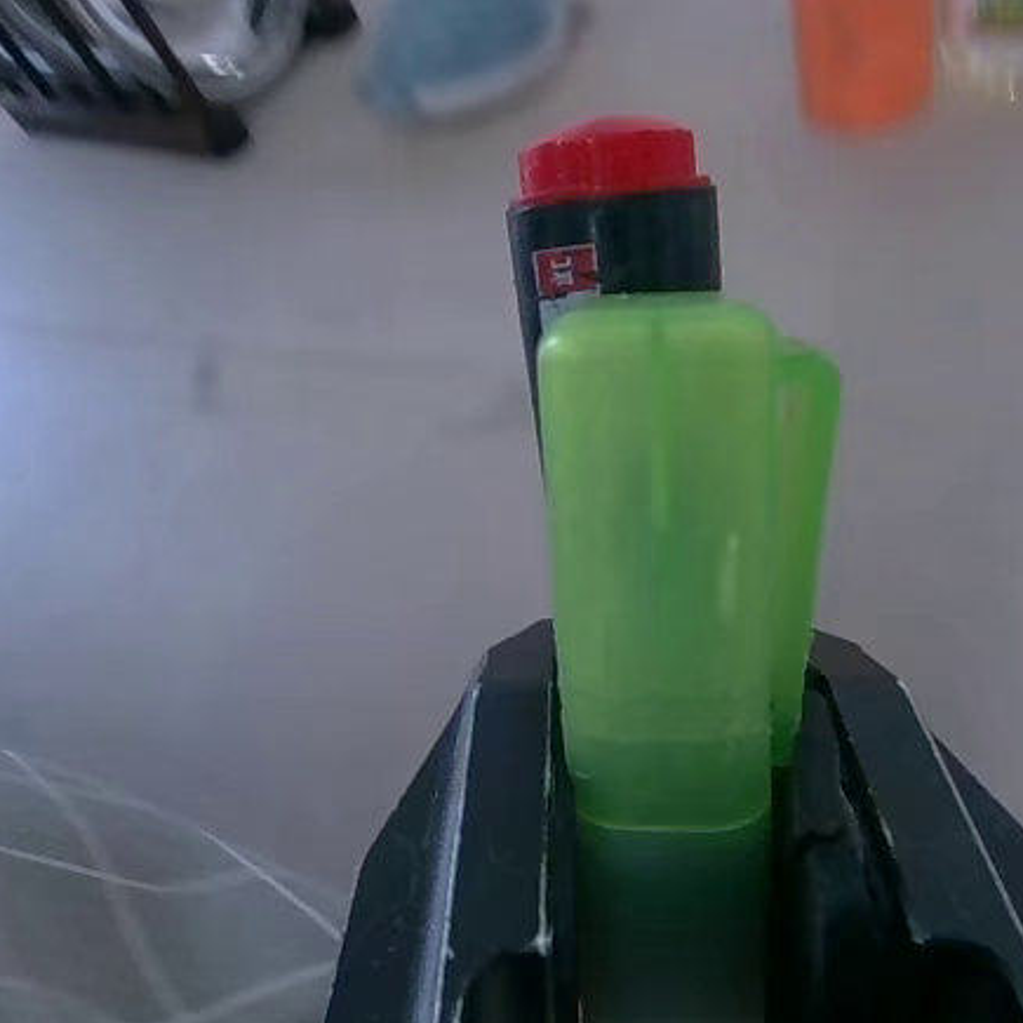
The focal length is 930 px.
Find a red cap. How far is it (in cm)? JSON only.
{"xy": [612, 156], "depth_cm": 7.5}
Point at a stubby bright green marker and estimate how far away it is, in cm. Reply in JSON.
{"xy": [671, 539], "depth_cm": 6.0}
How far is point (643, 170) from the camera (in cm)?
7.5
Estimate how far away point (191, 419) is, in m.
0.376
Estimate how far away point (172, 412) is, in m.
0.382
